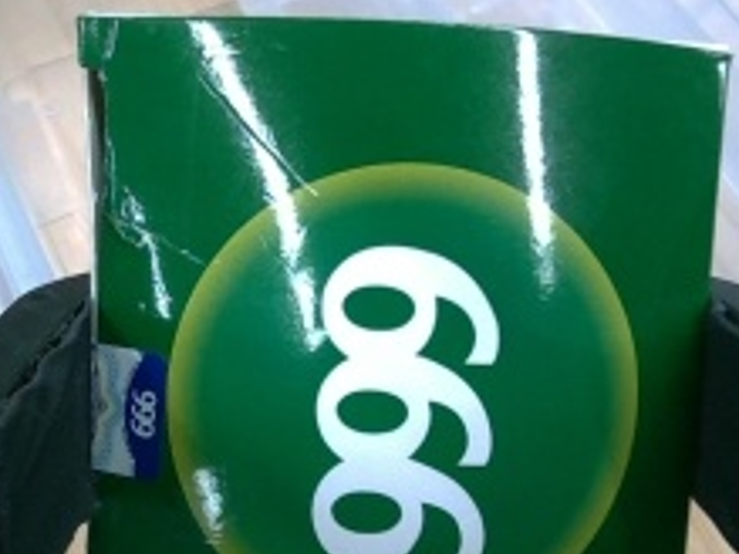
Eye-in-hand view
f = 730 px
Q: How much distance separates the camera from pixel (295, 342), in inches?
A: 3.2 inches
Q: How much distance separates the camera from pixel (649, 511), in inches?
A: 3.5 inches
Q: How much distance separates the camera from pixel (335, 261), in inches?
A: 3.2 inches
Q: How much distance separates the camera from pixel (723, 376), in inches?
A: 3.4 inches
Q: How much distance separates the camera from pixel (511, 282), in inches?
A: 3.3 inches
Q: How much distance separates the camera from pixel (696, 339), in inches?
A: 3.5 inches
